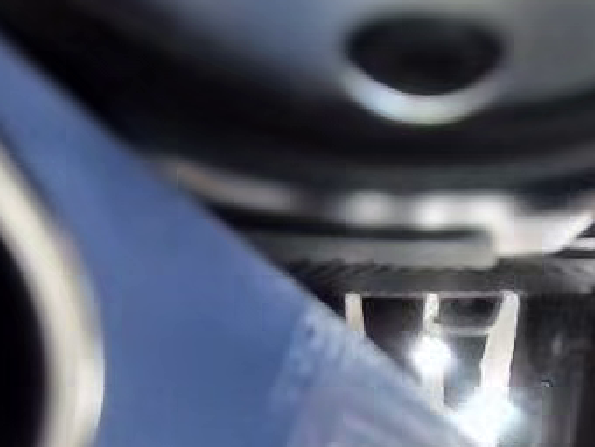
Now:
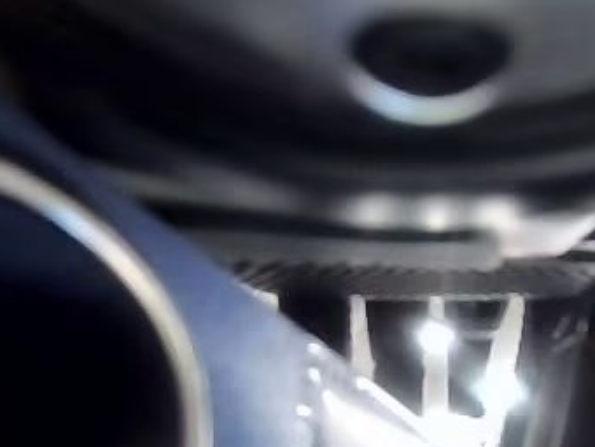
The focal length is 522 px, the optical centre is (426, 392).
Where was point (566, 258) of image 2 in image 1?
on the gripper
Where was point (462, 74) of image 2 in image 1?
on the gripper
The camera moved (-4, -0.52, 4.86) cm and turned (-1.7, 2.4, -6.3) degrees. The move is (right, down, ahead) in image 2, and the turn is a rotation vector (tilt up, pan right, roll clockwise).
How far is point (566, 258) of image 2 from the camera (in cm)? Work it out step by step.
Match in image 1: it moves with the camera, so can't triangulate
Depth: about 6.3 cm
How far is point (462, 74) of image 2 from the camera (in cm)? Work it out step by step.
Match in image 1: it moves with the camera, so can't triangulate
Depth: about 4.3 cm
